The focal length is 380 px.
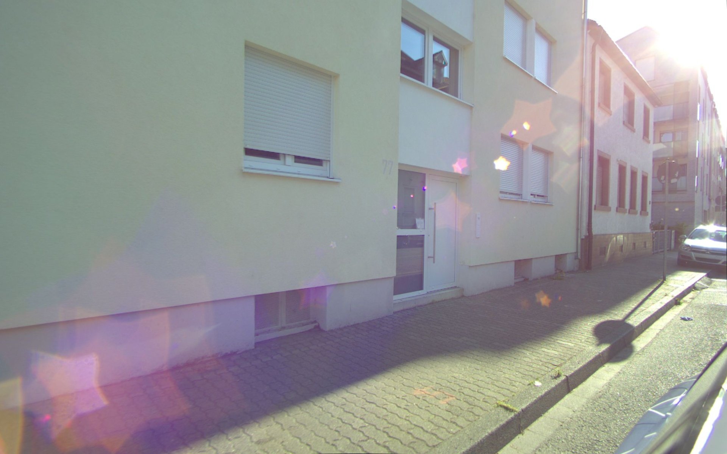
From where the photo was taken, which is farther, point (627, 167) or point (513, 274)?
point (627, 167)

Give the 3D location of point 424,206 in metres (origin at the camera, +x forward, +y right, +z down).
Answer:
(6.31, 1.11, -0.27)

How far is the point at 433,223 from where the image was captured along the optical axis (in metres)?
6.53

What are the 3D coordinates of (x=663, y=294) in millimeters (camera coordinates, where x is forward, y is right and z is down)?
(7462, 6043, 1368)

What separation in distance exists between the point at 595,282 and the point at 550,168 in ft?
9.58

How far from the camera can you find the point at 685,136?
3444 centimetres

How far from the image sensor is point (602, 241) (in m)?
11.8

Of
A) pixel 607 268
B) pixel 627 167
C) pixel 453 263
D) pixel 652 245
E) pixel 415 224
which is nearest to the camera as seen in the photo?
pixel 415 224

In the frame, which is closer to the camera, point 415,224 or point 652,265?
point 415,224

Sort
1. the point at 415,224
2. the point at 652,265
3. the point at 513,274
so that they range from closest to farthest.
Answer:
the point at 415,224 → the point at 513,274 → the point at 652,265

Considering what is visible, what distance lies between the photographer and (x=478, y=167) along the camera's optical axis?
7.05m

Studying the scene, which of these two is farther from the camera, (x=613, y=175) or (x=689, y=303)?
(x=613, y=175)

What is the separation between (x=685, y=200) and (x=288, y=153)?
121 feet

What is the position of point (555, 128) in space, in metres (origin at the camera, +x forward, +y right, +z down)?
(9.51, 4.99, -2.31)

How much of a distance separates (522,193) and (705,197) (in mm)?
34935

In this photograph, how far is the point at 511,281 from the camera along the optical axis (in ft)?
26.6

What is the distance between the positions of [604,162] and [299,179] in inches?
480

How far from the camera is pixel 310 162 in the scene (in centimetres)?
474

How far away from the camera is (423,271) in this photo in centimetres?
633

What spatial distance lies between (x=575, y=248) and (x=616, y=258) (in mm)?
3792

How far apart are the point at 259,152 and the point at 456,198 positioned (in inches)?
158

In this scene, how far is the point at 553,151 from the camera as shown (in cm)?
965

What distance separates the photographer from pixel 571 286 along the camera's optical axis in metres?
8.07
